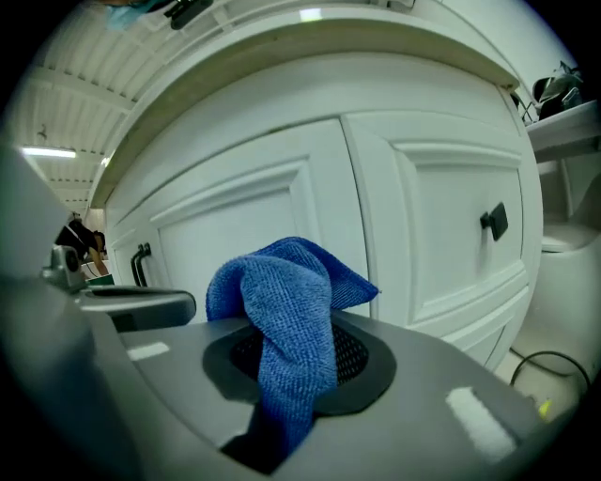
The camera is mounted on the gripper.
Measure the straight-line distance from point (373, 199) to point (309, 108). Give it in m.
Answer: 0.094 m.
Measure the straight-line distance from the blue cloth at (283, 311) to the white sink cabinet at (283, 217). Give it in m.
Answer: 0.073 m.
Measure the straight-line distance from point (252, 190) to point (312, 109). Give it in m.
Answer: 0.087 m.
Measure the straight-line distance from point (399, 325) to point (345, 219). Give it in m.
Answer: 0.115 m.
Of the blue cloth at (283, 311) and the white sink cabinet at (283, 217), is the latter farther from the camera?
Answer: Yes.
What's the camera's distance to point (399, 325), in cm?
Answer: 10.6 cm.
